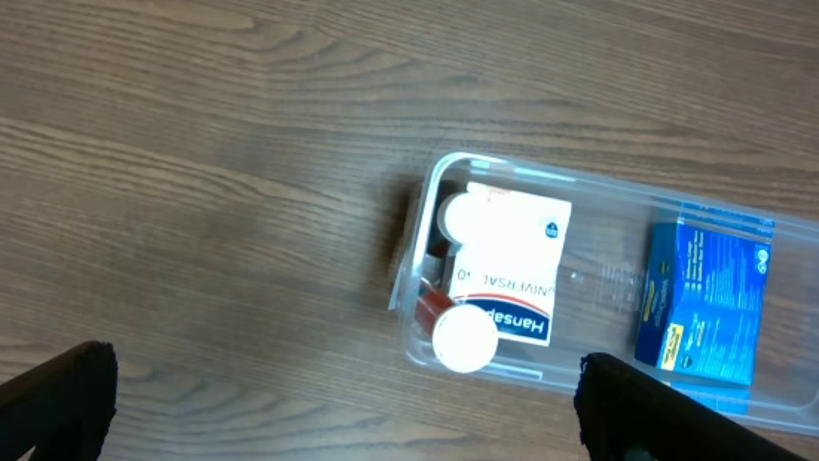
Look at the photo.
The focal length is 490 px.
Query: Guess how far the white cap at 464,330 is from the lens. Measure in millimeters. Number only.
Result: 244
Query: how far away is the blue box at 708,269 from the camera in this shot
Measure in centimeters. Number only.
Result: 36.5
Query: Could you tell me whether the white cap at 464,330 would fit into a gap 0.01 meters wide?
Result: No.
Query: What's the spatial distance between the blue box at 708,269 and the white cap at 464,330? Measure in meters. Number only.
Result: 0.248
